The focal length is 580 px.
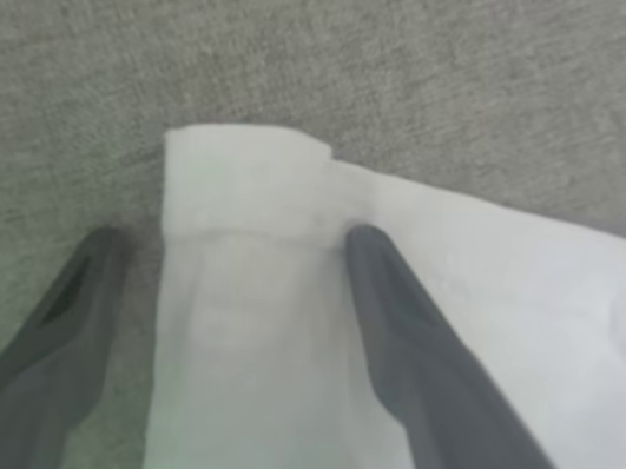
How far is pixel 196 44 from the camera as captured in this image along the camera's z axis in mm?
79

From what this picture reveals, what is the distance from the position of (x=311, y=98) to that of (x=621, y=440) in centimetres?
9.0

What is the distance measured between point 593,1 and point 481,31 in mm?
21

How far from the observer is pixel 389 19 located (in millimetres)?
87

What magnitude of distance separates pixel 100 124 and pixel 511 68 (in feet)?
0.210

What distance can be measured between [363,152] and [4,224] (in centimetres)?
5.3

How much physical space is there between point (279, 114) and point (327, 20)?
1.5 centimetres

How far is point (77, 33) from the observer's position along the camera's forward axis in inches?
2.91

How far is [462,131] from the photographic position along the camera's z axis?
95 millimetres

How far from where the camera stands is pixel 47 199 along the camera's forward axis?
7.7 cm

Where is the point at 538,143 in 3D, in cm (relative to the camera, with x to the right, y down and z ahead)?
(3.7, -1.5, 9.9)

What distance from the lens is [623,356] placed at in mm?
114

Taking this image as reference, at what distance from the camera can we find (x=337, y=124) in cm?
8.8

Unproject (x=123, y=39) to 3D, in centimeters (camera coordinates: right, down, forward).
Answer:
(-2.6, -2.7, 7.6)

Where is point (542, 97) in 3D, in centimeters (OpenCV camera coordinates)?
(3.7, -2.3, 9.8)

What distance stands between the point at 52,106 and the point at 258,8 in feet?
0.104

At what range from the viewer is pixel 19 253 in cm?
7.7

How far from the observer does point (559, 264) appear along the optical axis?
106 millimetres
